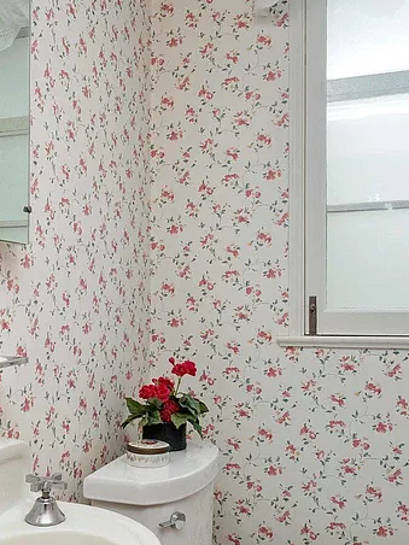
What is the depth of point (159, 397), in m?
1.68
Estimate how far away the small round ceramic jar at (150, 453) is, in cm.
154.4
